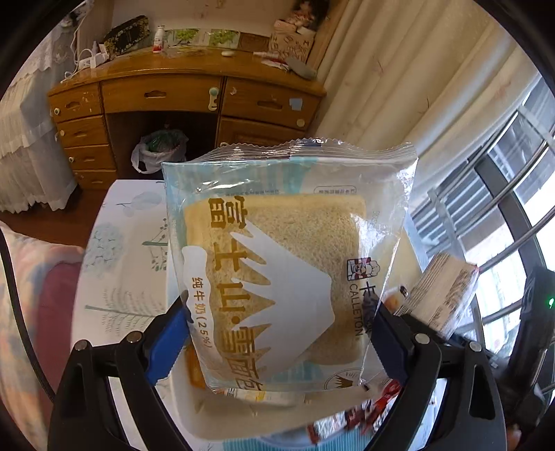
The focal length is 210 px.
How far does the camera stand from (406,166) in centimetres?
7.5

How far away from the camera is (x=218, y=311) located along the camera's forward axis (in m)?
0.085

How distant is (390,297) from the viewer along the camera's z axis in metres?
0.221

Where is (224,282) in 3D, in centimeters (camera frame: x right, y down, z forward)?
(-2.1, 1.9, 8.3)

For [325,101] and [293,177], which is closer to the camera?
[293,177]

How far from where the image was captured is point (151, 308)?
20.6 centimetres

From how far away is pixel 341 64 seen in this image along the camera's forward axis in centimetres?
50.3

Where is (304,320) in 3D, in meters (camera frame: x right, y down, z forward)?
(0.012, 0.036, 0.085)

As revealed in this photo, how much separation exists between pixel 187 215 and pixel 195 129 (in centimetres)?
117.1

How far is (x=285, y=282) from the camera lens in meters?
0.083

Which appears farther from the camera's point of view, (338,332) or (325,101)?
(325,101)

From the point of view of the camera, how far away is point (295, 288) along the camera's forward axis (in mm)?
84

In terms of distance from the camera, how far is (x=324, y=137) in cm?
61.5

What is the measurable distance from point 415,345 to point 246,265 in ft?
0.245

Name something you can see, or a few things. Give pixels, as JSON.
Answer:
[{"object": "white bin", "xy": [215, 416]}, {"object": "bed", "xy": [31, 312]}]

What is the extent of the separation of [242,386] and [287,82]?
732mm

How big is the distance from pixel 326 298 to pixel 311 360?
1.37 inches

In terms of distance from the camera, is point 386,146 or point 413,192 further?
point 413,192
